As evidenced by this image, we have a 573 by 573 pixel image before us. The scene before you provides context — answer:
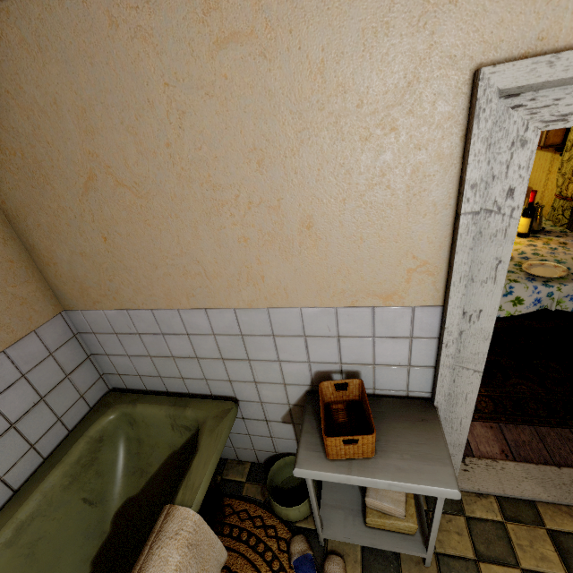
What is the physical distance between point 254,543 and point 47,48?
107 inches

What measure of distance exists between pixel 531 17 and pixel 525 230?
2.84 m

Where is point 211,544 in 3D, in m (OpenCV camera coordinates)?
(-0.36, 1.25, 1.39)

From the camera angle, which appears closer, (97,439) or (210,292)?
(210,292)

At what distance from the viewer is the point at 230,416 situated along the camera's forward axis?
1.74 metres

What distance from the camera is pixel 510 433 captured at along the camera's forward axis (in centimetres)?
216

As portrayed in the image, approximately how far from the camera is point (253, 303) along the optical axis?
1.48 metres

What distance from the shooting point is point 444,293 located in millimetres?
1232

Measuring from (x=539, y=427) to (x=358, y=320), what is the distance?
6.44 feet

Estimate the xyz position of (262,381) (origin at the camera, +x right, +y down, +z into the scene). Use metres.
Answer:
(-0.15, 0.59, 1.76)

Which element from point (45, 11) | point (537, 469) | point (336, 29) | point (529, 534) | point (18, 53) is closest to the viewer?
point (336, 29)

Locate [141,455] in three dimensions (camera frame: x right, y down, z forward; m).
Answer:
(-1.00, 1.16, 1.96)

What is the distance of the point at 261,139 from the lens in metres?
1.08

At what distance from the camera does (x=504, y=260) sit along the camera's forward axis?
3.64 ft

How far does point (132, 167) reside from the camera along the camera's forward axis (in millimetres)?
1239

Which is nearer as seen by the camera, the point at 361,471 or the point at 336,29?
the point at 336,29

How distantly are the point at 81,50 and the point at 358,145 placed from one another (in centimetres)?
107

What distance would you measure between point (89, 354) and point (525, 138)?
2.55m

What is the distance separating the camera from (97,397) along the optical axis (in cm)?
202

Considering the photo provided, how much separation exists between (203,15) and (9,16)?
758mm

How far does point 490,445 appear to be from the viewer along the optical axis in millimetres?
2109

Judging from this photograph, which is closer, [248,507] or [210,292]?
[210,292]

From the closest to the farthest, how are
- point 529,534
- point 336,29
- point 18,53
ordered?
point 336,29 < point 18,53 < point 529,534
